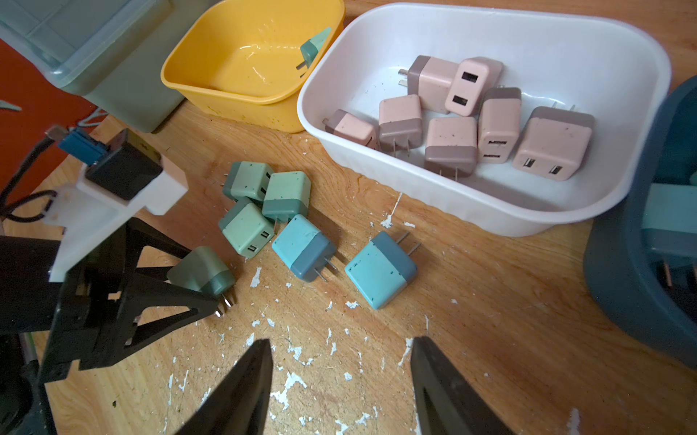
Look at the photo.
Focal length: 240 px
Operator: lateral delta fingertips to the white bin located at <591, 64>
(a) right by 7.6 inches (b) left by 7.6 inches
Robot: a
Operator: Along the viewing direction, how far away is the white bin located at <591, 64>?
(a) 7.5 inches (b) 2.1 inches (c) 3.9 inches
Robot: a
Operator: Does the TCP fall short of the dusty pink plug located at <345, 125> after 20 inches along its heading?
(a) Yes (b) No
Robot: b
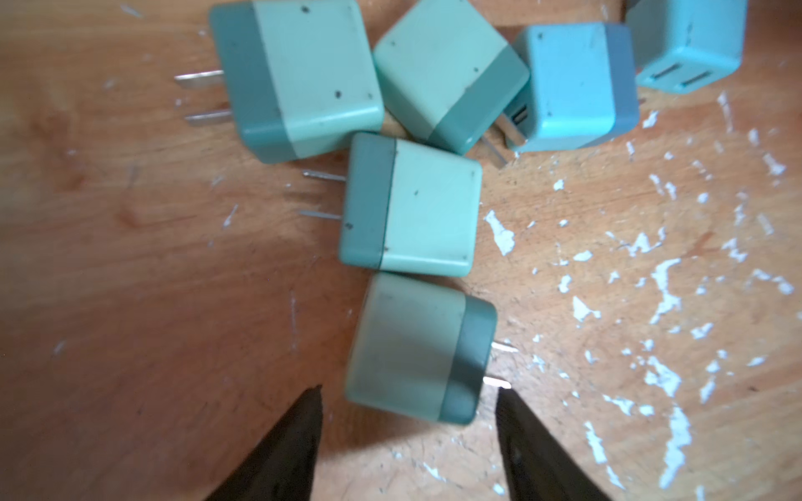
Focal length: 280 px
Operator: lateral delta fingertips to the light blue plug located at <686, 34>
(a) right by 4.7 inches (b) left by 4.7 inches
Robot: a
Operator: Along the viewing direction, how far away is the light blue plug located at <686, 34>?
(a) 9.4 inches (b) 4.7 inches
Robot: b
